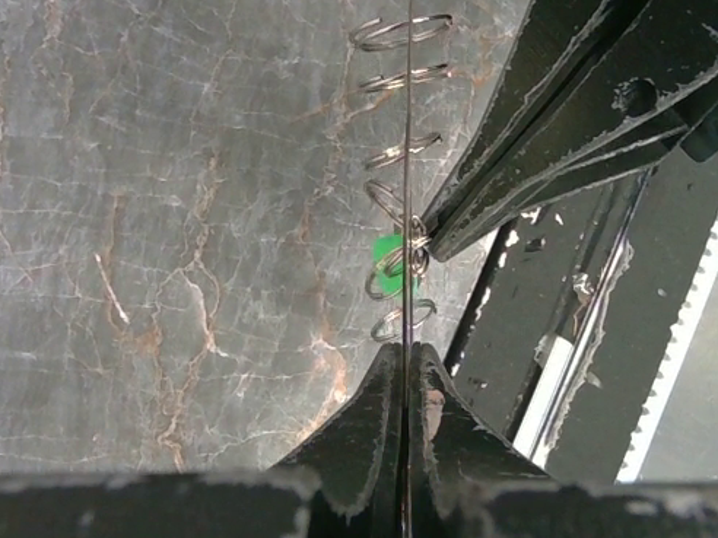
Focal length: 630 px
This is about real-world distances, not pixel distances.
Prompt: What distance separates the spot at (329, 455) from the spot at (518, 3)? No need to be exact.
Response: around 30 centimeters

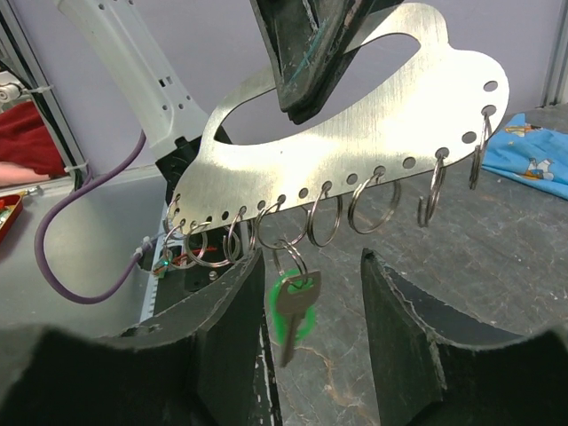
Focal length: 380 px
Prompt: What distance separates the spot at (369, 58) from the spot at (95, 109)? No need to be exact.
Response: around 52 centimeters

